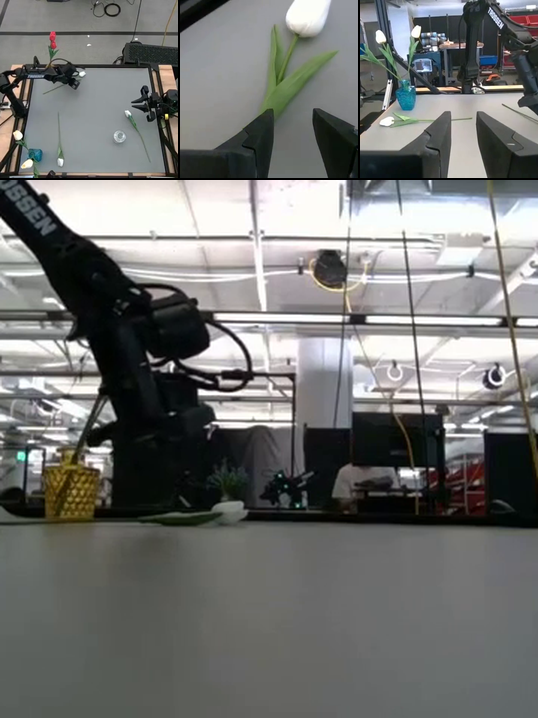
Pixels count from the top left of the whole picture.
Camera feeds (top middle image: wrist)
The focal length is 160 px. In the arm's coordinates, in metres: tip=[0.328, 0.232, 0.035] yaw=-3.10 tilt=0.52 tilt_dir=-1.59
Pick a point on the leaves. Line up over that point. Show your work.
Leaves: pixel (286, 84)
Spot straight below the gripper: (288, 118)
Error right in the image ~ -0.002 m
Error up in the image ~ 0.027 m
Image right, in the arm's axes = (cos(yaw), sin(yaw)) = (cos(-3.10), sin(-3.10)) = (-0.999, -0.042)
Image up, in the arm's axes = (-sin(yaw), cos(yaw)) = (0.042, -0.999)
Move = error right * image right + error up * image up = -0.002 * (-0.999, -0.042) + 0.027 * (0.042, -0.999) = (0.003, -0.027) m
New position = tip + move = (0.328, 0.232) + (0.003, -0.027) = (0.331, 0.205) m
Length of the move = sqrt(0.003**2 + (-0.027)**2) = 0.027 m
Lined up before the move (within 0.02 m)? 0.027 >= 0.02, so no
